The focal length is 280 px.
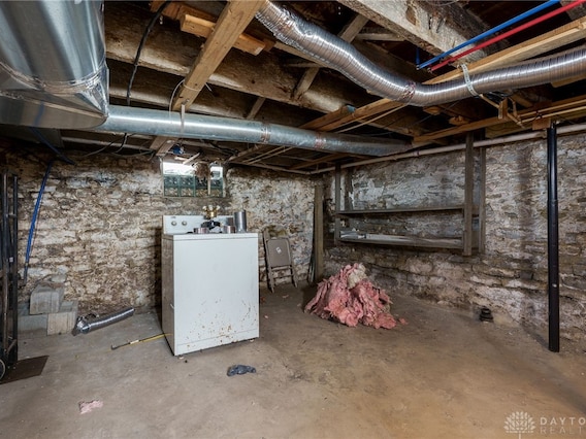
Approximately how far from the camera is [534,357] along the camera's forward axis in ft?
7.38

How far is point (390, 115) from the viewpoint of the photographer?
244 cm

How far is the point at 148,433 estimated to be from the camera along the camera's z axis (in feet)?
4.89

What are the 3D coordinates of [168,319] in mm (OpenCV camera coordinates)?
(-1113, 900, 2481)

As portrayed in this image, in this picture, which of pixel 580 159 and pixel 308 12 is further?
pixel 580 159

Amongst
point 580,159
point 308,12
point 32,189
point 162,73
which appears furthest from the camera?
point 32,189

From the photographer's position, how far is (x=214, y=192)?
389 centimetres

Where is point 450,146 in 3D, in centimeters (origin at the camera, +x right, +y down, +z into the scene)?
(169, -78, 302)

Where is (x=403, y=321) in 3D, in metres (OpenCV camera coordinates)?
(1.16, 1.07, 2.95)

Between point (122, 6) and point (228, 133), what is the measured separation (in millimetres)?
920

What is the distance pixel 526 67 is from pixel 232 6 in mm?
1382

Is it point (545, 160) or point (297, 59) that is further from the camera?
point (545, 160)

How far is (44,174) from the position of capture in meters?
2.88

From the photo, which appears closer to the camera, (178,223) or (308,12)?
(308,12)

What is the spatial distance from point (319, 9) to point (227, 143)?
2128 mm

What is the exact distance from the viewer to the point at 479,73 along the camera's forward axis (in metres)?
1.45

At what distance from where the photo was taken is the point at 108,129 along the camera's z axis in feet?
5.99

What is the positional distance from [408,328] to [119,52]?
313 cm

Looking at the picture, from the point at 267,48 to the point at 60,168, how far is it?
2.87 meters

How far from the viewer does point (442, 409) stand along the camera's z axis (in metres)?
1.66

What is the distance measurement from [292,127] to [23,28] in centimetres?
182

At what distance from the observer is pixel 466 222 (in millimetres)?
2767

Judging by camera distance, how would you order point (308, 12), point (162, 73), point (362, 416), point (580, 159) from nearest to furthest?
1. point (308, 12)
2. point (362, 416)
3. point (162, 73)
4. point (580, 159)
